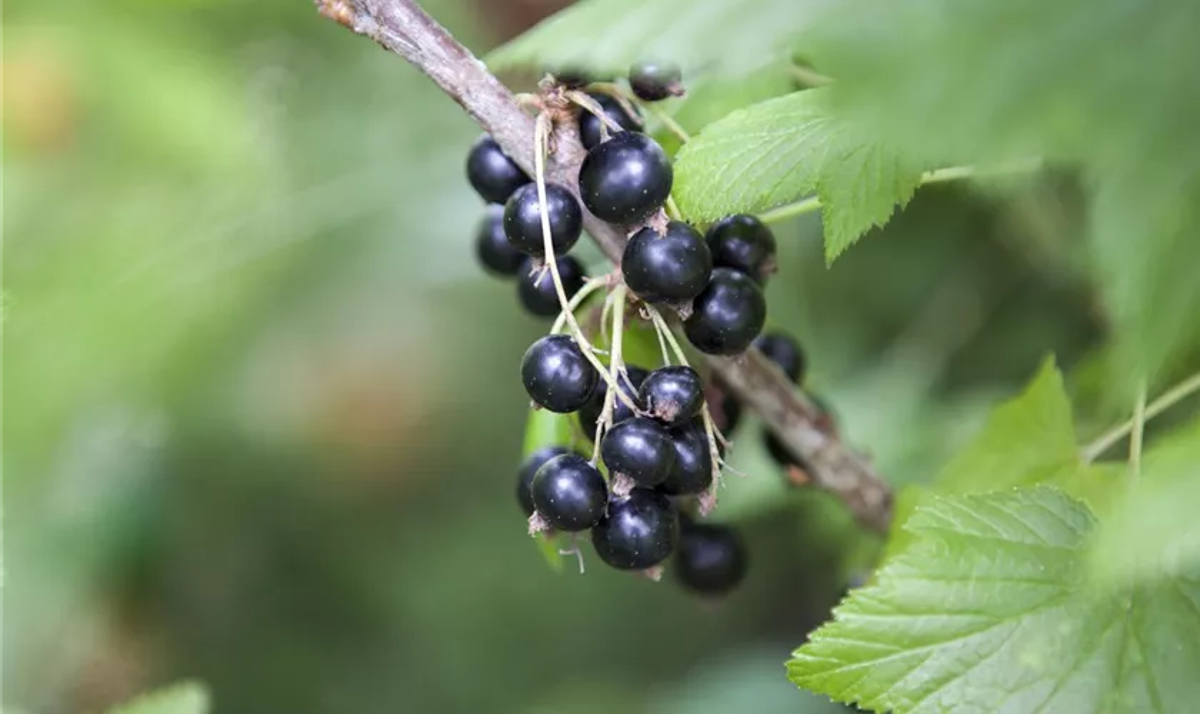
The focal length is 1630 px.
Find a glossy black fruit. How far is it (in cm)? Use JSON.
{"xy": [626, 179], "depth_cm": 19.0}
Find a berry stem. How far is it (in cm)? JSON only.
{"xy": [550, 262], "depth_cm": 19.0}
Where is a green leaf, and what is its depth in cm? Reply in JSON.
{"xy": [795, 167], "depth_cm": 19.3}
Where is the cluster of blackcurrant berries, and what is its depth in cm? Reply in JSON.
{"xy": [643, 401], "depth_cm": 19.6}
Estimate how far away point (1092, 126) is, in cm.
14.7
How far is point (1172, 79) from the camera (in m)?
0.147
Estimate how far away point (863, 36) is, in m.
0.152
